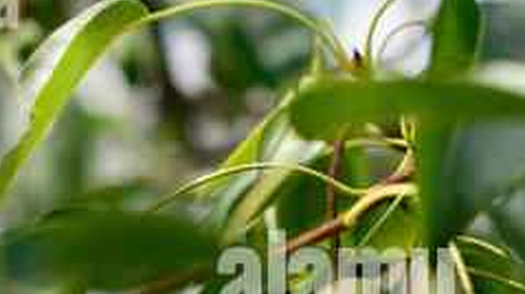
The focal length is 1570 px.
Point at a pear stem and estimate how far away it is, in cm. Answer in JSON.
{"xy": [332, 198], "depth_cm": 44.9}
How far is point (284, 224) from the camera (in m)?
0.519
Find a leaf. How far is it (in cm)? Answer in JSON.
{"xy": [453, 102], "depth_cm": 32.3}
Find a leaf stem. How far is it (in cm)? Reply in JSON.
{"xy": [255, 167], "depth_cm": 46.6}
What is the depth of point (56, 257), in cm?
31.2
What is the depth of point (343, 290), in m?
0.451
